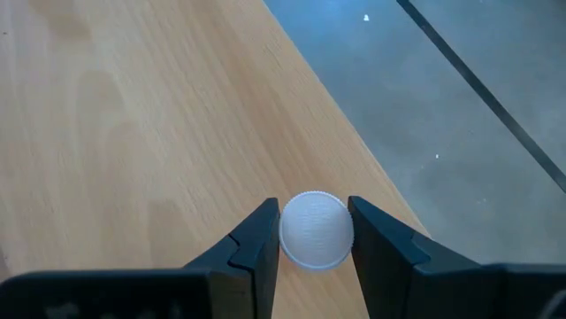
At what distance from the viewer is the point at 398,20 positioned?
1.578 m

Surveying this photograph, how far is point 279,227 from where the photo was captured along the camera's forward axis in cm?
9.2

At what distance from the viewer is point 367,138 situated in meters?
1.305

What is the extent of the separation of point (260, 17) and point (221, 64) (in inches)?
1.94

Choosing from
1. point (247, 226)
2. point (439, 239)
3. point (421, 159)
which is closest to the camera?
point (247, 226)

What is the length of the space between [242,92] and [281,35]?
0.178ft

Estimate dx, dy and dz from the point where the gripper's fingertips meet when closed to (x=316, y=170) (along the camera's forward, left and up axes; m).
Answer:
(0.064, -0.006, 0.012)

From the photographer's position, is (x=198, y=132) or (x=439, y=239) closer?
(x=198, y=132)

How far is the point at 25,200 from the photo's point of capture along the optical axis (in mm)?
147

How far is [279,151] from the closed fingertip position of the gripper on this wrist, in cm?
7.1

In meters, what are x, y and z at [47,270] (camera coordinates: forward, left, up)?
(0.138, 0.118, -0.054)

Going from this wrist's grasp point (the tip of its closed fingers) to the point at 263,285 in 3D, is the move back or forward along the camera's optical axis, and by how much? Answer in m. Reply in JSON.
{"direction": "back", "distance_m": 0.038}

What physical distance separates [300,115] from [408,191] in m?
1.190

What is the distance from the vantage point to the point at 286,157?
17.3 cm

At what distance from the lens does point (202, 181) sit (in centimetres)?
16.3

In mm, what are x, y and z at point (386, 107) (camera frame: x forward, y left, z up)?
(1376, -476, 253)

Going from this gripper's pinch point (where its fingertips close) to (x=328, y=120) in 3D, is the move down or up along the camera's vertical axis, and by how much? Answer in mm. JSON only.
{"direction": "up", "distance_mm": 45}

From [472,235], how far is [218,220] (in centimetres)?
138.0

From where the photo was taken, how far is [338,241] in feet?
0.310

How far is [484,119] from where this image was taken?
4.690ft

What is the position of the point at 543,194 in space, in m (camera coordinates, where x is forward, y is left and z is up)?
(1.333, -1.204, -0.162)

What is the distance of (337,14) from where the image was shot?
1.531 metres

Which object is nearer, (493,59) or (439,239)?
(439,239)

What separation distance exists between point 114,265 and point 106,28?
152mm

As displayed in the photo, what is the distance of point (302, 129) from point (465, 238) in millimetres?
1320

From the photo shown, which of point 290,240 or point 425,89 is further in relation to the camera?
point 425,89

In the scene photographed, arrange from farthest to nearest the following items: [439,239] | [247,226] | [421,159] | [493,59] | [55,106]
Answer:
[493,59]
[421,159]
[439,239]
[55,106]
[247,226]
